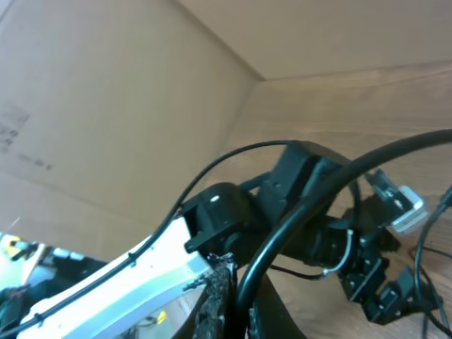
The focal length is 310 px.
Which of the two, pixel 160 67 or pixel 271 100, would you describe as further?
pixel 271 100

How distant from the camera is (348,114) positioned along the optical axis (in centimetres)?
69.0

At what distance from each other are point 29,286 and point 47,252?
0.25m

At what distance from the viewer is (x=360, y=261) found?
0.33 meters

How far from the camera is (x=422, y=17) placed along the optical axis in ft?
1.62

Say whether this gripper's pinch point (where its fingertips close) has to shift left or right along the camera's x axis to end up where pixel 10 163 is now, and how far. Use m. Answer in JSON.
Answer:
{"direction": "left", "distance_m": 0.512}

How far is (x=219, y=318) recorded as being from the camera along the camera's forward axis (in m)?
0.06

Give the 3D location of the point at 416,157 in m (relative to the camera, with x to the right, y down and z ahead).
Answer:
(0.341, -0.021, 0.520)

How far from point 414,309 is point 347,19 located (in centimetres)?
53.1

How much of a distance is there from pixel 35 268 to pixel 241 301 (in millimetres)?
2843

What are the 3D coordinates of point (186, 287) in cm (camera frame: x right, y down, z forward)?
(-3.6, 11.1, 29.0)

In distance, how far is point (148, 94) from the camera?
2.952 ft

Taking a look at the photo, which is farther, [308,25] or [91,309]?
[308,25]

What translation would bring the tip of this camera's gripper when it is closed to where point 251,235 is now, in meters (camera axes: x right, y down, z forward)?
(0.017, 0.026, 0.181)

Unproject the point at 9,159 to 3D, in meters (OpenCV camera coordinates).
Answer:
(-0.509, -0.024, 0.749)

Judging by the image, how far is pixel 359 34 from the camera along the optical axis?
24.04 inches

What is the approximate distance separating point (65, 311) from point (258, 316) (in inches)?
11.71

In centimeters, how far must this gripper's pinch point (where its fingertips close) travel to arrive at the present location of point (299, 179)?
20.7

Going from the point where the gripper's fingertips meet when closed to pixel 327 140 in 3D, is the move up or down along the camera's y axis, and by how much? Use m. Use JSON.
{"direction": "up", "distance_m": 0.102}

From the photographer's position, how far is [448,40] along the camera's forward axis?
1.658 ft

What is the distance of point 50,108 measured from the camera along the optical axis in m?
0.78

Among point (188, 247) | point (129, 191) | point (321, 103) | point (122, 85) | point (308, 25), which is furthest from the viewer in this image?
point (129, 191)

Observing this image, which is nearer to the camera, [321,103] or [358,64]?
[358,64]

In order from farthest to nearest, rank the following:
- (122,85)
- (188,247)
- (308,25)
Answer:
(122,85) > (308,25) > (188,247)

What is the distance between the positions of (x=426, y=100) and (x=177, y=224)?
20.79 inches

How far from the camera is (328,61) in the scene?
756 millimetres

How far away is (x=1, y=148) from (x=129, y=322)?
2.121 feet
